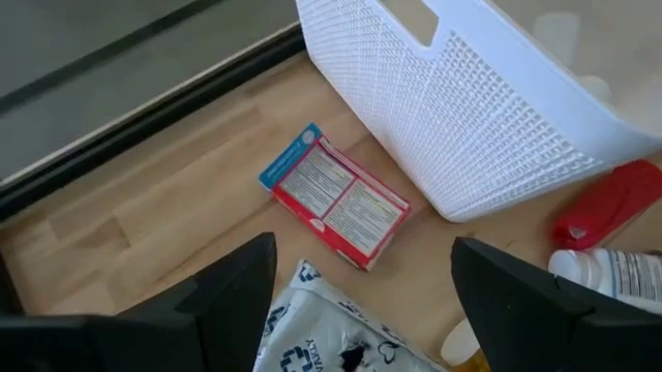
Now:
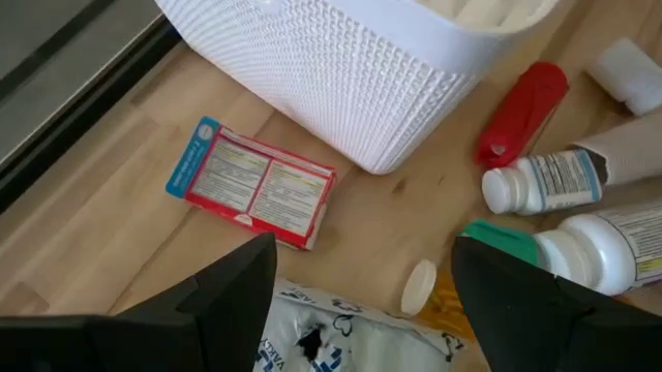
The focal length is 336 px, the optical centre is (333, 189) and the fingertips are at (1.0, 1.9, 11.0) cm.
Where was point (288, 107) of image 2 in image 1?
[385, 136]
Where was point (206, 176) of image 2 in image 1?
[295, 175]
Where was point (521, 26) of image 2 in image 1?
out of view
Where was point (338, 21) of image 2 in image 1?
[492, 84]
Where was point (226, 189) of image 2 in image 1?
[308, 192]
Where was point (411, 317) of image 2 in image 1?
[448, 366]
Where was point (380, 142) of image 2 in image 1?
[473, 193]
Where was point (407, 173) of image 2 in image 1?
[477, 227]
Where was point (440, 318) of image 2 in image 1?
out of view
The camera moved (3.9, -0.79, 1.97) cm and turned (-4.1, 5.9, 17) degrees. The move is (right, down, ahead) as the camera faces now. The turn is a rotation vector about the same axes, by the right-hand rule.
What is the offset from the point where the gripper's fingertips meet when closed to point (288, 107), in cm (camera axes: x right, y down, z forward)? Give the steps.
In image 1: (385, 136)
Lens distortion: small
Corrected for the turn = (385, 136) rotated by (4.1, -5.9, -17) degrees = (330, 104)
Parallax in x = 330 − 288 = 42 px
Pixels from centre = 330 − 333 = -3 px
Depth = (focal length × move right − pixels from centre × move ahead) ÷ parallax = (336 × 3.9 − (-3) × 1.97) ÷ 42 = (1310.4 − (-5.91)) ÷ 42 = 1316.31 ÷ 42 = 31.3 cm
Right of the camera = (x − centre x) × depth ÷ focal length = (288 − 333) × 31.3 ÷ 336 = -4.2 cm
Down from the camera = (y − centre y) × depth ÷ focal length = (107 − 189) × 31.3 ÷ 336 = -7.6 cm
From the fingertips = (right, down, depth) − fingertips = (-4.2, -7.6, 31.3) − (1.0, 1.9, 11.0) = (-5.2, -9.5, 20.3) cm
Between the fingers? no
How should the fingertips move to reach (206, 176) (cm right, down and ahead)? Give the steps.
In image 1: (295, 175)
Lens distortion: small
Corrected for the turn = (295, 175) rotated by (4.1, -5.9, -17) degrees = (254, 168)
Parallax in x = 254 − 206 = 48 px
Pixels from centre = 254 − 333 = -79 px
Depth = (focal length × move right − pixels from centre × move ahead) ÷ parallax = (336 × 3.9 − (-79) × 1.97) ÷ 48 = (1310.4 − (-155.63)) ÷ 48 = 1466.03 ÷ 48 = 30.5 cm
Right of the camera = (x − centre x) × depth ÷ focal length = (206 − 333) × 30.5 ÷ 336 = -11.5 cm
Down from the camera = (y − centre y) × depth ÷ focal length = (176 − 189) × 30.5 ÷ 336 = -1.2 cm
From the fingertips = (right, down, depth) − fingertips = (-11.5, -1.2, 30.5) − (1.0, 1.9, 11.0) = (-12.5, -3.1, 19.5) cm
Between the fingers? no
